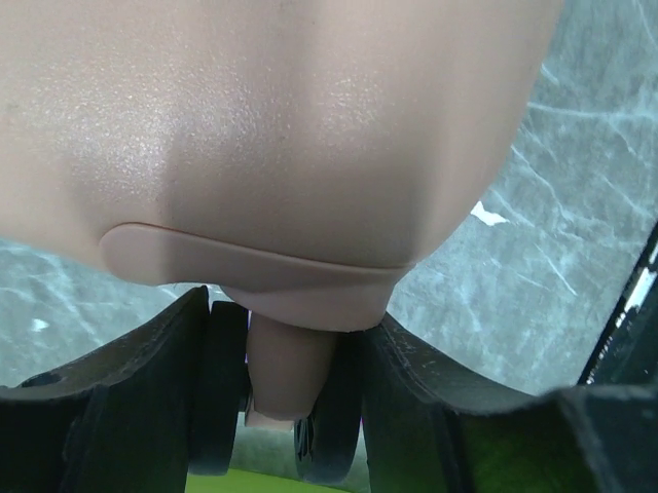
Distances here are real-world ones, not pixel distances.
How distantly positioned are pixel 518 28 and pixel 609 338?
1.120ft

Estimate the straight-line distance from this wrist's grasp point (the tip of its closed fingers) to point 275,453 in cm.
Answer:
28.4

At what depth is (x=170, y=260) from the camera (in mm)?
100

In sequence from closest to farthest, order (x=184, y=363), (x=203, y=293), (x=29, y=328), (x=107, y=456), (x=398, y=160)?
(x=107, y=456), (x=398, y=160), (x=184, y=363), (x=203, y=293), (x=29, y=328)

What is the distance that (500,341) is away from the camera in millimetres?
354

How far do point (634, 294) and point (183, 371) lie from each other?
0.352 m

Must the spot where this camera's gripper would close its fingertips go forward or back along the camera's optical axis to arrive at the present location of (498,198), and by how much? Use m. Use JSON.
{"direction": "forward", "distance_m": 0.175}

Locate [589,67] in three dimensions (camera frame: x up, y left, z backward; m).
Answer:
(0.118, -0.171, -0.302)

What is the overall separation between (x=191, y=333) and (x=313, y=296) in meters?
0.038

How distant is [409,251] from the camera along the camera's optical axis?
100mm

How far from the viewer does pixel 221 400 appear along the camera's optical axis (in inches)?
4.91

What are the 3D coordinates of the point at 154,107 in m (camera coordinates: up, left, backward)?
(0.027, 0.034, -0.083)

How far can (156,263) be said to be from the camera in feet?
0.328

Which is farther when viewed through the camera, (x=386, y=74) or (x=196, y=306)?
(x=196, y=306)

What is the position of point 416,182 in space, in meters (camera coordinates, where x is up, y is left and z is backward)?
(0.013, -0.018, -0.092)

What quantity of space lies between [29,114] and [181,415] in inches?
3.06

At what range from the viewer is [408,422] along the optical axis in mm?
82

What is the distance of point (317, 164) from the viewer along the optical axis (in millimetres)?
88

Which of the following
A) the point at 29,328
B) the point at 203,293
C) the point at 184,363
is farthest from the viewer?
the point at 29,328

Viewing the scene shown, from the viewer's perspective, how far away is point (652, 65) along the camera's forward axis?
0.302 meters

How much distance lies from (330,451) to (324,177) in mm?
87

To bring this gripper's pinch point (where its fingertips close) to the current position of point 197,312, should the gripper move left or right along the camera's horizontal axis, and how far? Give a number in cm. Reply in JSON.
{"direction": "left", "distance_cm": 2.3}

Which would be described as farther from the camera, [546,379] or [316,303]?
[546,379]

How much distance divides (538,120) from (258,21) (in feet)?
0.933

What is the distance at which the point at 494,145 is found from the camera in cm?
9.8

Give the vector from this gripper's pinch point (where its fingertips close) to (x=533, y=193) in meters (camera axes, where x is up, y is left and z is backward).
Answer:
(0.056, -0.160, -0.175)

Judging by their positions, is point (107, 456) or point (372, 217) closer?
point (107, 456)
